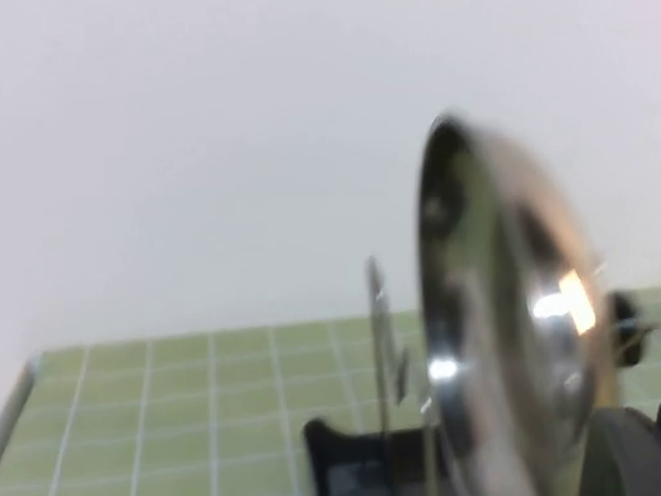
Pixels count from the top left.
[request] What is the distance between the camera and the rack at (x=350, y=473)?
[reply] 18.3 inches
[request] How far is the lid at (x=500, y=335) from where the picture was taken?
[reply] 16.7 inches
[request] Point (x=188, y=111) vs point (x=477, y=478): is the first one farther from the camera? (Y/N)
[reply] Y
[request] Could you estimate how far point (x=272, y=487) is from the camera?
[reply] 18.2 inches
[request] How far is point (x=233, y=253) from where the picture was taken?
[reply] 23.8 inches
